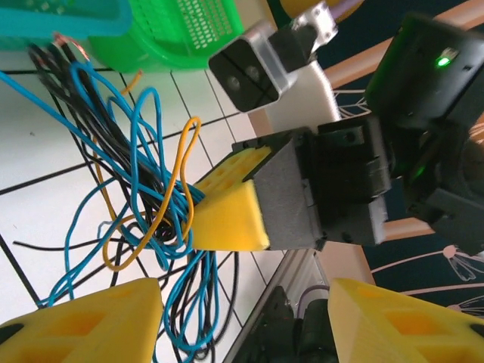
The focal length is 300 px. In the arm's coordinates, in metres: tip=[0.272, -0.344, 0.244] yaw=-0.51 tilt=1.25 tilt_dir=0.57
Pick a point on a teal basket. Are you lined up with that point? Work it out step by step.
Teal basket: at (29, 20)
Going straight down, the gripper lands: left of the image
Error right in the image: about -0.070 m (measured parallel to the ground, though from here the point appears right of the landing spot)
Error up in the image: about 0.167 m
Image right, in the arm's axes = (cos(yaw), sin(yaw)) = (cos(-0.51), sin(-0.51)) = (0.873, -0.488)
Image up, in the arm's axes = (-sin(yaw), cos(yaw)) = (0.488, 0.873)
Move = error right * image right + error up * image up = -0.070 * (0.873, -0.488) + 0.167 * (0.488, 0.873) = (0.020, 0.180) m
New position = tip + move = (0.272, -0.344) + (0.020, 0.180) = (0.292, -0.164) m
Distance to move = sqrt(0.020^2 + 0.180^2) = 0.181 m
Lined up (within 0.02 m)? 0.181 >= 0.02, so no
